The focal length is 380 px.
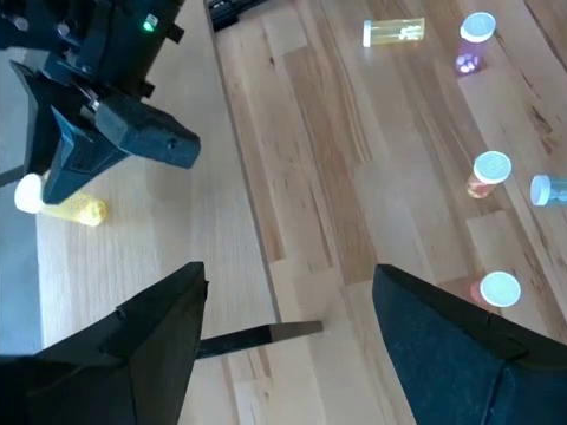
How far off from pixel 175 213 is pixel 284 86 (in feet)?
0.80

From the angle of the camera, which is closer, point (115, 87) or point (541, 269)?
point (115, 87)

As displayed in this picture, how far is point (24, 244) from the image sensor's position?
1.63 metres

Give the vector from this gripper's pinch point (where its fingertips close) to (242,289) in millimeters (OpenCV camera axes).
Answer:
(-32, 33, 150)

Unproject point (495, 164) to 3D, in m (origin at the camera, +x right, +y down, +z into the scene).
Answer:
(0.172, -0.039, 0.319)

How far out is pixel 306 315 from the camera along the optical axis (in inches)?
15.35

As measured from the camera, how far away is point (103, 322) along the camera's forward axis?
0.07 m

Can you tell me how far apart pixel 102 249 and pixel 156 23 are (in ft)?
0.59

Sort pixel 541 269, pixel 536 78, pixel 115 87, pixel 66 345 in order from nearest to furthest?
pixel 66 345, pixel 115 87, pixel 541 269, pixel 536 78

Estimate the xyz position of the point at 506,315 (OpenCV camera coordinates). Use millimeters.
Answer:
(196, 91, 345)

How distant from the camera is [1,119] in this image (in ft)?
6.14

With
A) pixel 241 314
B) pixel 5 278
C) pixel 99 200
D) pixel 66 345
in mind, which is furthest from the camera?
pixel 5 278

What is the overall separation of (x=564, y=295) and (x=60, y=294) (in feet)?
1.39

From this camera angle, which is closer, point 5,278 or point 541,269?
point 541,269

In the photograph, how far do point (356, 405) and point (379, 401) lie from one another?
2.2 cm

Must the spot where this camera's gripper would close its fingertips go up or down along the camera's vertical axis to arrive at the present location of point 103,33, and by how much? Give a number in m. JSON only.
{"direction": "up", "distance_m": 0.115}

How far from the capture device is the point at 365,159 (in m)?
0.41

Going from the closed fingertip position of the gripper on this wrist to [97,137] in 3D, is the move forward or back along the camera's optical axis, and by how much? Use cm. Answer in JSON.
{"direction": "forward", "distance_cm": 11.1}

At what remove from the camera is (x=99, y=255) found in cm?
29.9

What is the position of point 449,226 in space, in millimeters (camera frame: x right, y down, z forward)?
(158, 13, 375)

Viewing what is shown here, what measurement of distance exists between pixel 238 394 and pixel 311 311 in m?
0.12

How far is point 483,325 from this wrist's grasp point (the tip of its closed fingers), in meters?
0.05

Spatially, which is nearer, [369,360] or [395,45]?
[369,360]

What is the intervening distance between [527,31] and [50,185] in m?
0.46

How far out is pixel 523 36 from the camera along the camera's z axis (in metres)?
0.40

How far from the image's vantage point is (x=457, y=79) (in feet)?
1.34

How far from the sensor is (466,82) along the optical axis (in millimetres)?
405
